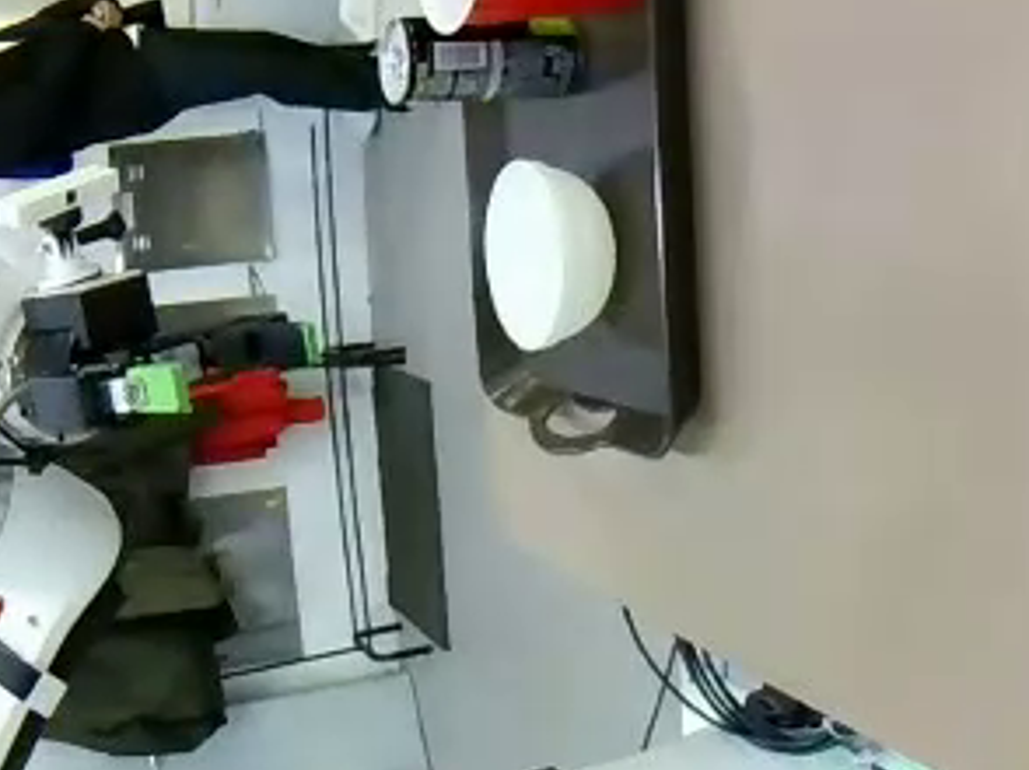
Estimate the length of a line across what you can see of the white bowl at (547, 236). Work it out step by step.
Physical size ≈ 10.2 cm
Edge pixels: (549, 166), (549, 344)
Apparent size = 344 - 166 = 178 px
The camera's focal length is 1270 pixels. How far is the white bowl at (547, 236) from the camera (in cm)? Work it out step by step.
Distance from the camera = focal length * physical size / apparent size = 1270 * 10.2 / 178 = 72.8 cm
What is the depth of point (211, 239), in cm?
393.1
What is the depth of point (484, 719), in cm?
415.0
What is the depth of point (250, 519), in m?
4.221
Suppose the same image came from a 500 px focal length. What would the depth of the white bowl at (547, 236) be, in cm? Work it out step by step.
Distance from the camera = focal length * physical size / apparent size = 500 * 10.2 / 178 = 28.7 cm
